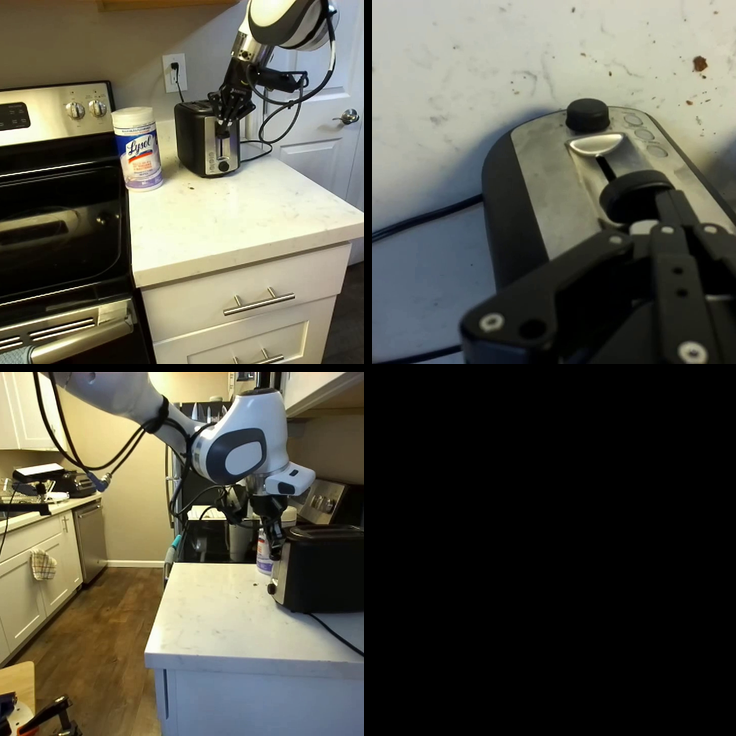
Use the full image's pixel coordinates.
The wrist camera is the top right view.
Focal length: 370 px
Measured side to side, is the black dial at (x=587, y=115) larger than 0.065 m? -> No.
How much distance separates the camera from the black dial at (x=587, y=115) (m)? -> 0.232 m, roughly.
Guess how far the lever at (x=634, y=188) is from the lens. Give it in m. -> 0.174 m or so.
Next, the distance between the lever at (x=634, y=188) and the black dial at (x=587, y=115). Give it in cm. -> I'd say 7.7 cm.
